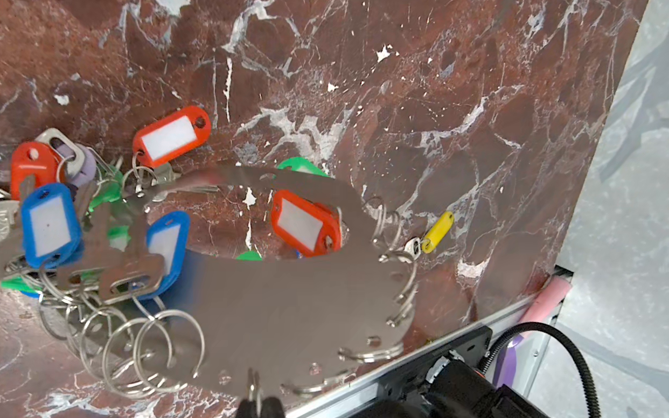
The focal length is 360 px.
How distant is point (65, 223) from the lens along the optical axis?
0.129 meters

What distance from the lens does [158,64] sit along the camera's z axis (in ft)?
0.616

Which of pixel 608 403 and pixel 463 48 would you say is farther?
pixel 608 403

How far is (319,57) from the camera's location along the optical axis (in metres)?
0.253

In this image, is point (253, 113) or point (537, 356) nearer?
point (253, 113)

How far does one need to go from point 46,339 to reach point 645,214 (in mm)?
726

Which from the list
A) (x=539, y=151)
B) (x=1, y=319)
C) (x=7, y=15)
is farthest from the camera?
(x=539, y=151)

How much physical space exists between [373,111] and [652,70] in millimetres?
477

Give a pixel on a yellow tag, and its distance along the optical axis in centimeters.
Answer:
(437, 232), 40.8 centimeters

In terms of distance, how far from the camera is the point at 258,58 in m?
0.224

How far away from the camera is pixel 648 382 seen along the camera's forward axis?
638 millimetres

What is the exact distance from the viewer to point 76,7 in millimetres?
156

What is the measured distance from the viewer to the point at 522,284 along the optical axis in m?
0.584

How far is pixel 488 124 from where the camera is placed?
40.1 centimetres

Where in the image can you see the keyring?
[293,306]

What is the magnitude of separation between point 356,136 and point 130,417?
0.268 meters

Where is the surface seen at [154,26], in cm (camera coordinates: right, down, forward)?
(-9.7, -9.2, 18.1)

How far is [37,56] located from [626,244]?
739 millimetres

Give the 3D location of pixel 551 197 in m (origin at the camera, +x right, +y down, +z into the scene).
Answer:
(0.271, -0.014, 0.541)
